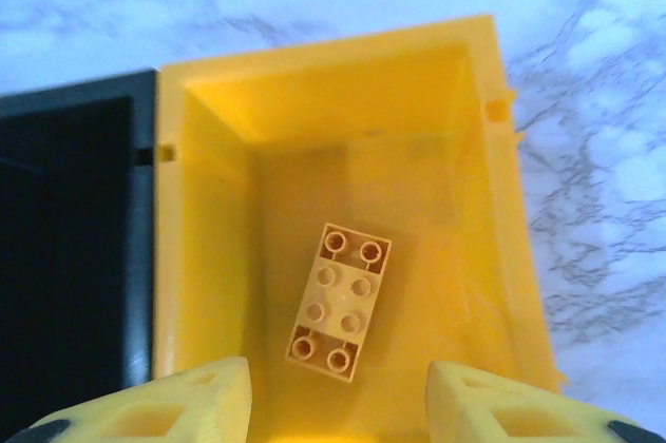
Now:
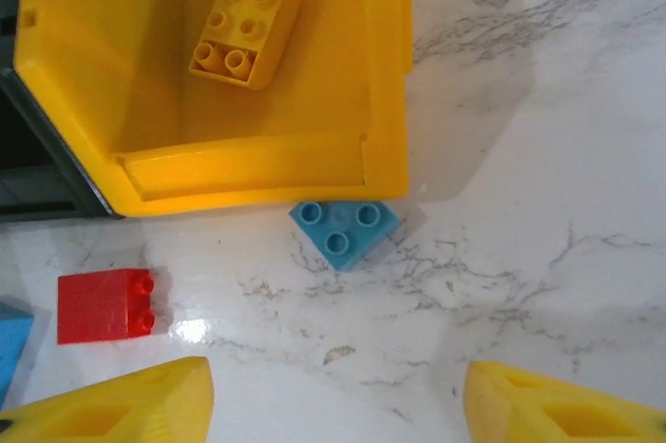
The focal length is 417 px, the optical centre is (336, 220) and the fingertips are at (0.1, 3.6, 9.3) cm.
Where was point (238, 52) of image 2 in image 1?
[340, 352]
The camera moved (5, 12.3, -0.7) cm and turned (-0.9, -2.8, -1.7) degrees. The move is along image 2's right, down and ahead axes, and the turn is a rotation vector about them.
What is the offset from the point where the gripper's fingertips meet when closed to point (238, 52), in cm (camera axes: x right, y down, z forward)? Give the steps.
Same point in image 1: (340, 352)
Lens distortion: small
With the camera's turn undone = (340, 352) rotated by (0.9, 2.8, 1.7) degrees = (357, 345)
Parallax in y = 345 − 52 = 293 px
Pixels from centre = 345 − 220 = 125 px
Depth = (focal length × move down − pixels from centre × move ahead) ÷ parallax = (417 × 12.3 − 125 × (-0.7)) ÷ 293 = (5129.1 − (-87.5)) ÷ 293 = 5216.6 ÷ 293 = 17.8 cm
Right of the camera = (x − centre x) × depth ÷ focal length = (238 − 336) × 17.8 ÷ 417 = -4.2 cm
Down from the camera = (y − centre y) × depth ÷ focal length = (52 − 220) × 17.8 ÷ 417 = -7.2 cm
From the fingertips = (right, down, depth) − fingertips = (-4.2, -7.2, 17.8) − (0.1, 3.6, 9.3) = (-4.3, -10.8, 8.5) cm
Is that point where the fingertips would close? no
